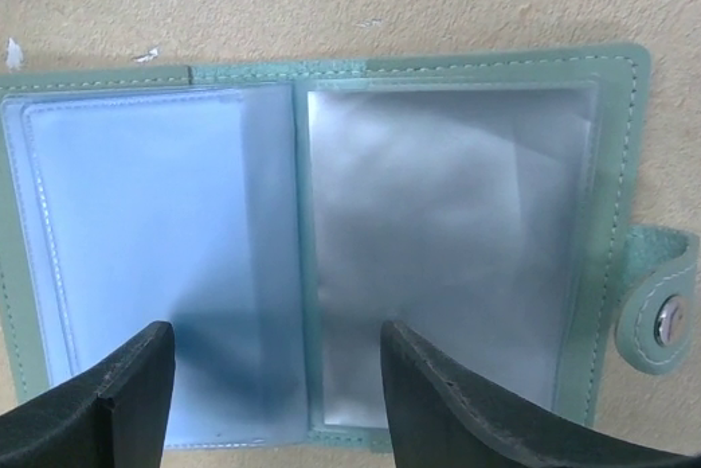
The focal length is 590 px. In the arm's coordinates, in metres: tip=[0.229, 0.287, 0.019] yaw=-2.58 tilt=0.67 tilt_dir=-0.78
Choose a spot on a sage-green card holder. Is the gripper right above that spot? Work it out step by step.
Sage-green card holder: pixel (281, 203)
Going straight down, the gripper lands at: (279, 326)
Offset right in the image ≈ 0.001 m
Offset up in the image ≈ 0.033 m
Image right, in the arm's axes = (cos(yaw), sin(yaw)) = (cos(-2.58), sin(-2.58)) = (-0.846, -0.533)
Image up, in the arm's axes = (-sin(yaw), cos(yaw)) = (0.533, -0.846)
Move = offset right · image right + offset up · image up = 0.001 · (-0.846, -0.533) + 0.033 · (0.533, -0.846) = (0.017, -0.028) m
Target = tip + move = (0.229, 0.287) + (0.017, -0.028) = (0.246, 0.259) m
Distance to move = √(0.017² + (-0.028)²) = 0.033 m
Lined up (within 0.02 m)? 0.033 ≥ 0.02, so no
